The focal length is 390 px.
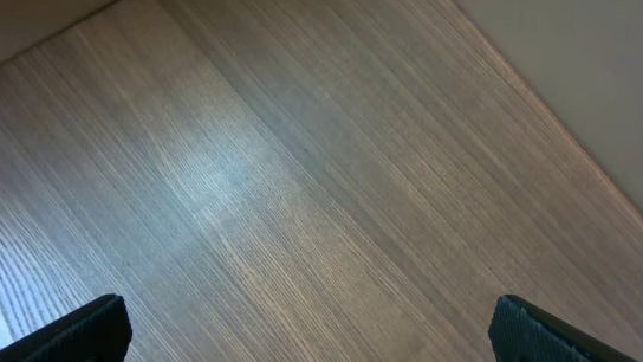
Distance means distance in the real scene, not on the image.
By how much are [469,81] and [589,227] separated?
0.671ft

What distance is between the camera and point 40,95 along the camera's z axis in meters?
0.38

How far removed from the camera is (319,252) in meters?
0.38

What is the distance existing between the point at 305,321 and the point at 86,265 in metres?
0.21

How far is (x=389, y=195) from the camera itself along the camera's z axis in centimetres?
39.6

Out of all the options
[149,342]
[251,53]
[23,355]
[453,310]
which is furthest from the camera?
[251,53]

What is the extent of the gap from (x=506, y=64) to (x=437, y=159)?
15.0 centimetres

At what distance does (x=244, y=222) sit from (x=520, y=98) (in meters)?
0.34

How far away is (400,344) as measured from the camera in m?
0.36

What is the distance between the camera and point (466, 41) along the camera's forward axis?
449 mm

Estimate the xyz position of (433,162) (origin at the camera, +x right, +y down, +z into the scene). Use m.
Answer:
(0.119, -0.020, 0.410)

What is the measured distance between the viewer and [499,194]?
0.41 meters

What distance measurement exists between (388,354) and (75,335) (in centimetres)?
33.6

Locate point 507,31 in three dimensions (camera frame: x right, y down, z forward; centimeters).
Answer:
(20.8, -16.7, 42.7)

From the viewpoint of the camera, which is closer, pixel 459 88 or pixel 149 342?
pixel 149 342

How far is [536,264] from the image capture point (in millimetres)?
399

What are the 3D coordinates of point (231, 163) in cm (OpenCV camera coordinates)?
(-9.1, -1.7, 38.3)

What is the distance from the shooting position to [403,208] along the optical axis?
0.40 meters

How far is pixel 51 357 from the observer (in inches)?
2.67

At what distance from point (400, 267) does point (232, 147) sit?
20.6cm

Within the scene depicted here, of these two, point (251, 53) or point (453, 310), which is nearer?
point (453, 310)

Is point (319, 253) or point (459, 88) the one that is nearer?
point (319, 253)

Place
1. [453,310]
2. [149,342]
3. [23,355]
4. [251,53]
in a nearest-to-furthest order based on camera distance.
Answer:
[23,355] → [149,342] → [453,310] → [251,53]
